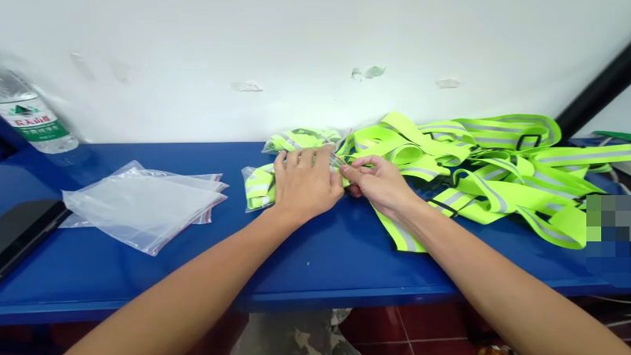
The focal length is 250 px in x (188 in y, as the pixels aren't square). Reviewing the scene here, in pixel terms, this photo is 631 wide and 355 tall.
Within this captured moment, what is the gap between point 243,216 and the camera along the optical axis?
13.59 inches

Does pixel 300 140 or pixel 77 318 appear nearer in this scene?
pixel 77 318

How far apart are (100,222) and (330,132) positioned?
39.5cm

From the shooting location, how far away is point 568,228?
30.7cm

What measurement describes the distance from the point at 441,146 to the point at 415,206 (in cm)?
24.6

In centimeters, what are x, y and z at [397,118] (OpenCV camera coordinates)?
(15.8, -15.1, 48.7)

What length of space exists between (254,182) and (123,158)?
41.0cm

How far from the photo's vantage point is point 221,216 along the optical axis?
340 mm

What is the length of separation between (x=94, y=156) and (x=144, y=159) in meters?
0.11

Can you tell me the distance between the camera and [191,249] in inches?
11.75

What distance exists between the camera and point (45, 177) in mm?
538

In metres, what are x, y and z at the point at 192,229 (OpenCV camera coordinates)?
(-0.163, 0.092, 0.318)

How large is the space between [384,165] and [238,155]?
1.084 feet

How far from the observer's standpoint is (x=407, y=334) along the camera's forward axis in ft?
2.80

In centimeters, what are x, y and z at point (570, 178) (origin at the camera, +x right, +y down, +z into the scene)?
(39.7, 0.3, 39.9)

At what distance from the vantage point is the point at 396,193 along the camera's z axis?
0.945 feet

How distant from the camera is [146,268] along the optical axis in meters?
0.28

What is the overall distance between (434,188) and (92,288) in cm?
49.3

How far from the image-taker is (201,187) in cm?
36.9

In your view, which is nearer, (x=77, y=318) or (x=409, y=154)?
(x=77, y=318)
